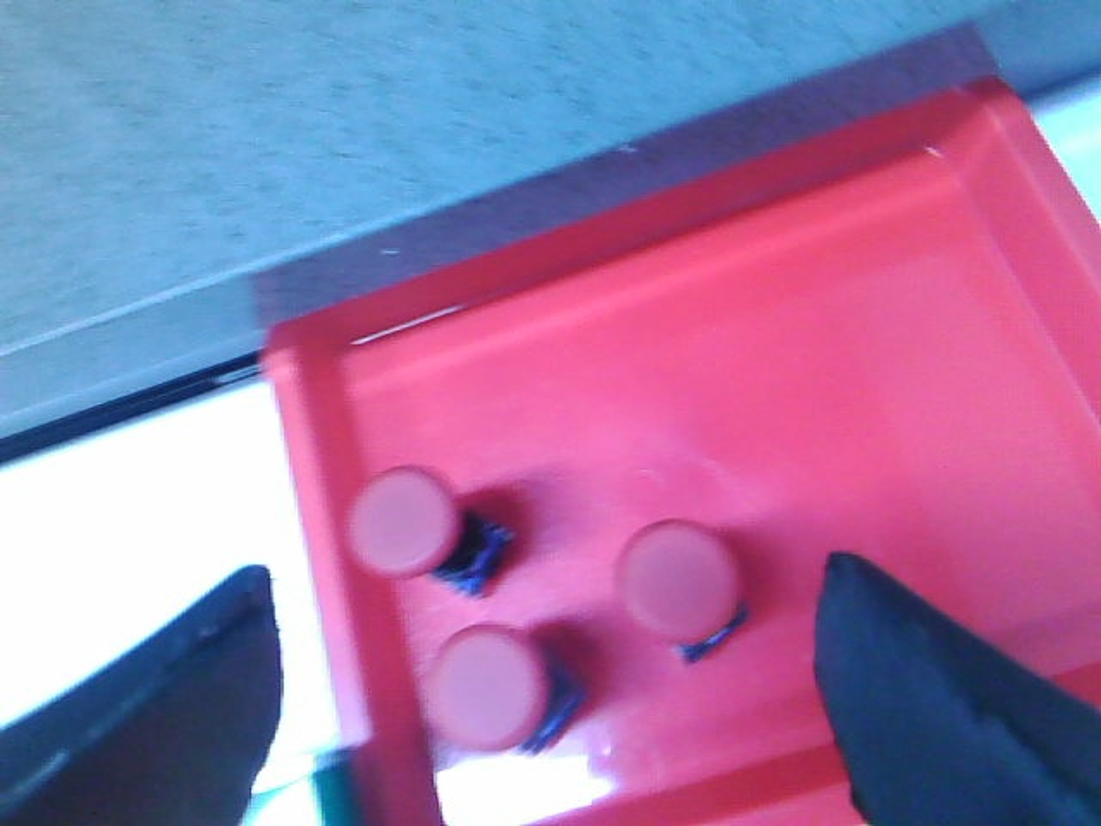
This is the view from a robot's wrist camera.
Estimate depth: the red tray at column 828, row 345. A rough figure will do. 14in
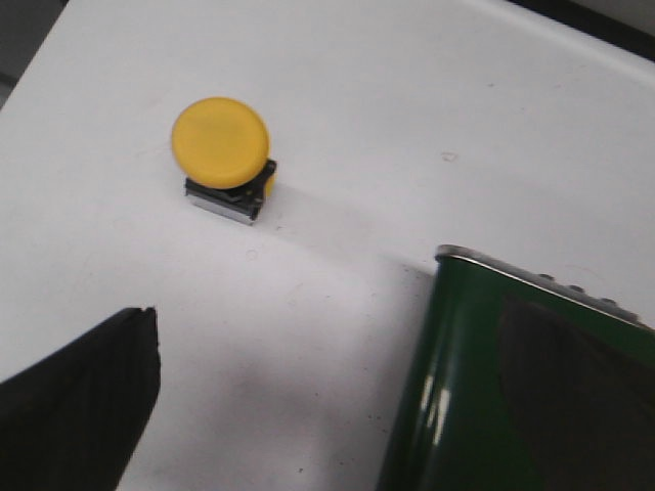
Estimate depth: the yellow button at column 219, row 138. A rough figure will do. 8in
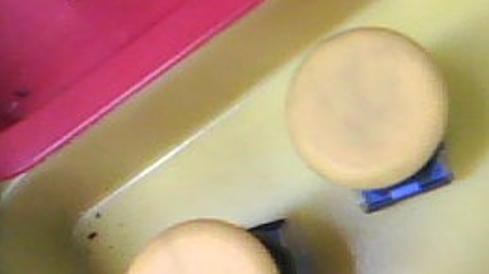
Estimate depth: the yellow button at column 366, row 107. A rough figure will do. 8in
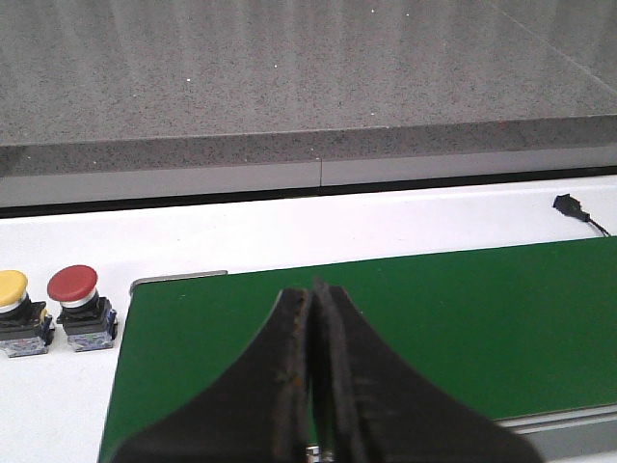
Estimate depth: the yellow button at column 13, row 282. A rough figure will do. 15in
